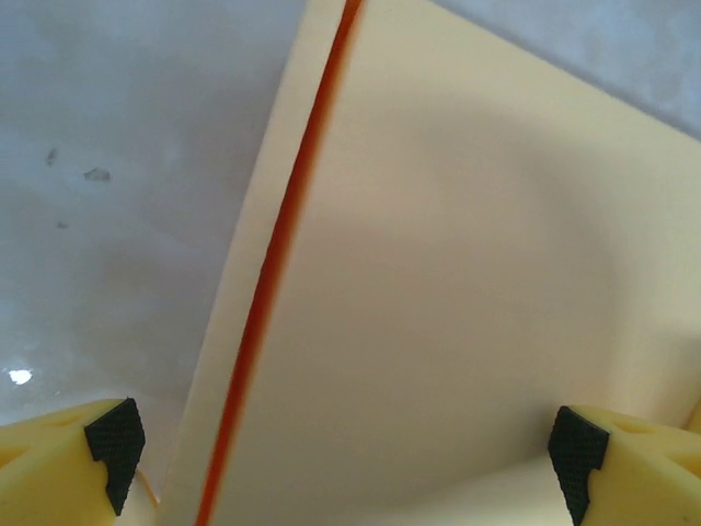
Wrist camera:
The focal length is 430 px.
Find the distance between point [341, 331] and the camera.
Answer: about 91 millimetres
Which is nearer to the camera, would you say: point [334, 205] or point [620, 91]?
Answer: point [334, 205]
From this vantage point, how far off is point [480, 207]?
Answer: about 91 millimetres
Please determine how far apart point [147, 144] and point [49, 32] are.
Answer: about 28 millimetres
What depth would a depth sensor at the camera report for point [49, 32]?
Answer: about 90 millimetres
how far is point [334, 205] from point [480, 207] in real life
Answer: about 31 millimetres
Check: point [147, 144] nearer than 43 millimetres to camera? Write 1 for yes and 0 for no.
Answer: 0
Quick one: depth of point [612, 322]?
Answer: about 98 millimetres
